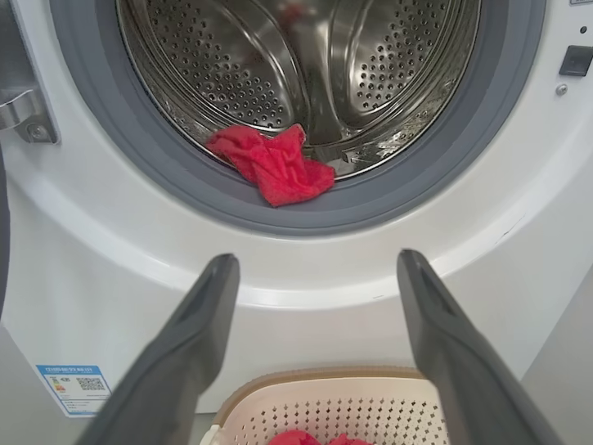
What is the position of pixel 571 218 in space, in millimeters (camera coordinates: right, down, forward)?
(259, -4, 352)

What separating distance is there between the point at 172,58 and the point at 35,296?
1.352 feet

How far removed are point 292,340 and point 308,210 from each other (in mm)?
160

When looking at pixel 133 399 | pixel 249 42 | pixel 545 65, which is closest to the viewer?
pixel 133 399

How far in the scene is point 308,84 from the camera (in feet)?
2.078

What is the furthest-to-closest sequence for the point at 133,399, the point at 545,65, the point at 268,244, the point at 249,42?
the point at 249,42 → the point at 268,244 → the point at 545,65 → the point at 133,399

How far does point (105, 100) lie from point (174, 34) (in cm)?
37.2

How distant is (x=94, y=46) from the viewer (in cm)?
28.4

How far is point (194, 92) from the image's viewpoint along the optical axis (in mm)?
656

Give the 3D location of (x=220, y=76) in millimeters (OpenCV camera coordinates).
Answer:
(-121, -234, 648)

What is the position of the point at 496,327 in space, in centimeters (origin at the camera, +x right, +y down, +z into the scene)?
(23.4, 12.4, 44.4)

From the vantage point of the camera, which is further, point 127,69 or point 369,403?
point 369,403

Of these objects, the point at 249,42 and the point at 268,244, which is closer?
the point at 268,244

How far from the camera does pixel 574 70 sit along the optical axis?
0.291 meters

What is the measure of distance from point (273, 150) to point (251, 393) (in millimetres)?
261

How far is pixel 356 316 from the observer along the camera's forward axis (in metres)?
0.423

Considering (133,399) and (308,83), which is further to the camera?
(308,83)

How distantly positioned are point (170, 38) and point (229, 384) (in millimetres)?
511

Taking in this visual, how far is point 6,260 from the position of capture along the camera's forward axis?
294 mm

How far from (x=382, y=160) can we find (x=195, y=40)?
15.47 inches

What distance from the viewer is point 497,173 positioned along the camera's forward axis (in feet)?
1.131

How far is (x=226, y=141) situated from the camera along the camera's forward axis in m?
0.425

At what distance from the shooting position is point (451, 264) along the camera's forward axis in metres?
0.389
